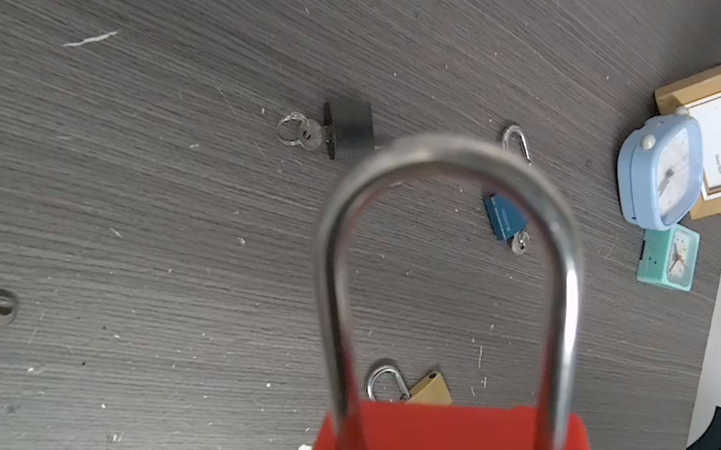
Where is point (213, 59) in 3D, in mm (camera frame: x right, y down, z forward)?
(-76, -82, 309)

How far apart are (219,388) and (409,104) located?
0.687 feet

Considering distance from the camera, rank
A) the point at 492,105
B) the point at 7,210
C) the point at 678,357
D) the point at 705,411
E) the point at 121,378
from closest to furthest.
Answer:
1. the point at 7,210
2. the point at 121,378
3. the point at 492,105
4. the point at 678,357
5. the point at 705,411

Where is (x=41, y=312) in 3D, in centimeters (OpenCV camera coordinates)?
(-14.8, 4.1, 27.6)

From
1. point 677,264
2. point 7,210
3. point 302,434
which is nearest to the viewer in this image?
point 7,210

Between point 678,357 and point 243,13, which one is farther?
point 678,357

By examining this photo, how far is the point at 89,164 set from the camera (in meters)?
0.284

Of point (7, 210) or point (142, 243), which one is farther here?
point (142, 243)

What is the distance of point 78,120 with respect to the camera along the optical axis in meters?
0.282

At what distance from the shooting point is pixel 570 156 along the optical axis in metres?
0.451

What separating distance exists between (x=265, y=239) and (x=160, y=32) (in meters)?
0.113

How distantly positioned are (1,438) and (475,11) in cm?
37.1

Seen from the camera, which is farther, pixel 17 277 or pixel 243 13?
pixel 243 13

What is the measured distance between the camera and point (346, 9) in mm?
346

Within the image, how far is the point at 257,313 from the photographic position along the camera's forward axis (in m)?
0.324

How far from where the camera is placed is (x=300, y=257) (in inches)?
13.26

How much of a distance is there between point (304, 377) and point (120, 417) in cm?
10.1

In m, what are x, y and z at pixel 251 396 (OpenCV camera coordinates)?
(-0.063, 0.098, 0.325)

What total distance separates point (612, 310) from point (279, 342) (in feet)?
1.120

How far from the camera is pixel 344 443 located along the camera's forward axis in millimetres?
72

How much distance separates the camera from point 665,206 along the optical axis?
1.525 feet

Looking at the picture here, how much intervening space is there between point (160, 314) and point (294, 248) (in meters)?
0.081

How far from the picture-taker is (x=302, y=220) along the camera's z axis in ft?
1.102
